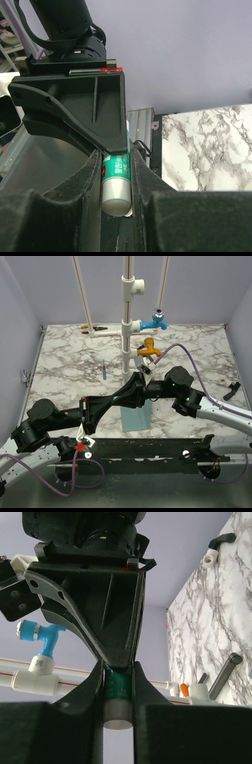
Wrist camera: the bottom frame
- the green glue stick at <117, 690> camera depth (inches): 5
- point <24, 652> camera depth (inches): 33
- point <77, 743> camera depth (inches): 2
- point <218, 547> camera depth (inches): 27
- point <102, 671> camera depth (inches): 5
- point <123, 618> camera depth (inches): 6
